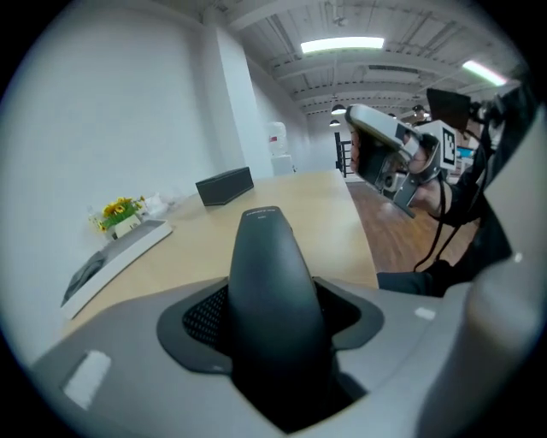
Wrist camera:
<question>distance from camera to the handset at [266, 283], in m? Digits only.</question>
<answer>0.09</answer>
<question>What's the camera depth reading for the point at [381, 181], in m? Digits only.</question>
<answer>0.17</answer>
<question>In terms of distance to the camera, which is greater: the point at [257, 328] or the point at [257, 260]?</question>
<answer>point at [257, 260]</answer>
